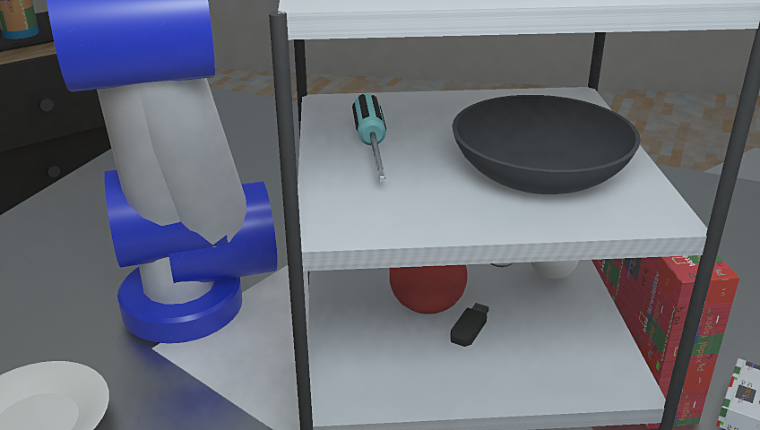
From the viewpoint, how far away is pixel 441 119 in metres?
0.643

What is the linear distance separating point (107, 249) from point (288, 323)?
0.977 ft

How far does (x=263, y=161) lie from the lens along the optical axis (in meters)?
1.254

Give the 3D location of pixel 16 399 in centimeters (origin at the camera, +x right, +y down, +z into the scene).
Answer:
(-36.4, 18.4, 79.0)

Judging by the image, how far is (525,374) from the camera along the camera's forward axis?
593mm

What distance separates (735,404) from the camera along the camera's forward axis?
75.1cm

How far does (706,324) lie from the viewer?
699 millimetres

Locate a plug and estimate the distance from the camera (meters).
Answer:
(469,325), 0.629 meters

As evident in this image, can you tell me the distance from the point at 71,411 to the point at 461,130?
0.492 metres

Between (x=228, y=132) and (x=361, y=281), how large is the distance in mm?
727

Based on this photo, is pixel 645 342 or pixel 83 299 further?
pixel 83 299

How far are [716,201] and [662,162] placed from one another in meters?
2.593

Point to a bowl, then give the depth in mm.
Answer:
(545, 142), 589 mm

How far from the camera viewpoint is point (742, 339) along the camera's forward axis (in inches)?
34.45

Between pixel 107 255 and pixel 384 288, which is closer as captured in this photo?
pixel 384 288

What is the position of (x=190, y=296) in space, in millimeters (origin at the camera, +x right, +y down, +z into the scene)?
(-210, 90, 875)

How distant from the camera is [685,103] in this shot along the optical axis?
3402mm

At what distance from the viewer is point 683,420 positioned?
29.89 inches

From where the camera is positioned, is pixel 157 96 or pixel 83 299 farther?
pixel 83 299
